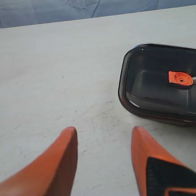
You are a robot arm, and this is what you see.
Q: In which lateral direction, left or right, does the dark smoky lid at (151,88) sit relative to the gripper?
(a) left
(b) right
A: (b) right
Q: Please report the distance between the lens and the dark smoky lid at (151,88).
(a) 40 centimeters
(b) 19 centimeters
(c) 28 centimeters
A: (a) 40 centimeters
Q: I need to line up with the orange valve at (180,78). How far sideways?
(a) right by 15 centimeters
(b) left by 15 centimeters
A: (a) right by 15 centimeters
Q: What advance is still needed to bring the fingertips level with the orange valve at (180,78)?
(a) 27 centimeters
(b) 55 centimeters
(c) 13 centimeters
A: (a) 27 centimeters
